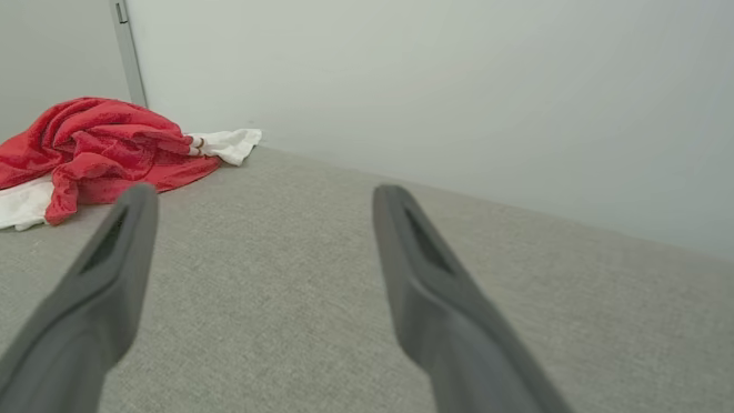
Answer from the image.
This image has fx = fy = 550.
Quick sanity check: the spot at <732, 348> more than 0.2 m out from the camera? Answer yes or no.
yes
So how far away from us is the crumpled red jersey garment at <81, 158> in this picture? Reply in plain English.
Its depth is about 0.427 m.
Depth comparison between the spot at <586, 39> and the spot at <248, 63>: which is farther? Reply in plain English.
The spot at <248, 63>, by depth.
depth of the spot at <521, 182>
Reply in plain English.
About 0.649 m from the camera.
Let me check the distance from the crumpled red jersey garment at <81, 158> to the spot at <521, 182>. Reply in plain English.
That's roughly 0.468 m.
i need the depth for the spot at <106, 346>
Reply in plain English.
Around 0.077 m.
